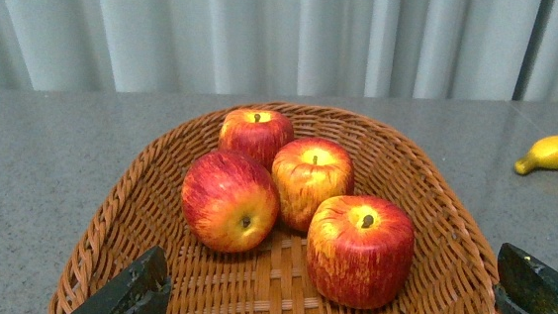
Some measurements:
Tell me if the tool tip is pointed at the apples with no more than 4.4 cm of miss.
No.
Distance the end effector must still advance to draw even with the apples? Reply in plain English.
9.7 cm.
